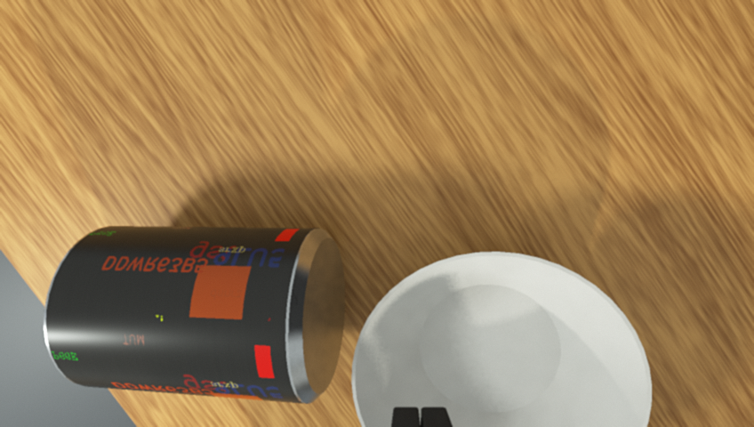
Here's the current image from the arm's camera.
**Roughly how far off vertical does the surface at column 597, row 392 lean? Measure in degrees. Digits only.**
34

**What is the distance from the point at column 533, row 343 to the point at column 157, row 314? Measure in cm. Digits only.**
16.5

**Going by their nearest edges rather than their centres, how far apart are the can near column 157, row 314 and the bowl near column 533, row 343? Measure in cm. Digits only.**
1.1

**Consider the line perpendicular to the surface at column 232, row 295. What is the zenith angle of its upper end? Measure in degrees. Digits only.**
33

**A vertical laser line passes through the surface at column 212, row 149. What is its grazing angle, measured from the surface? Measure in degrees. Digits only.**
90

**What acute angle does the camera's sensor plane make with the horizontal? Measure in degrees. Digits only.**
15

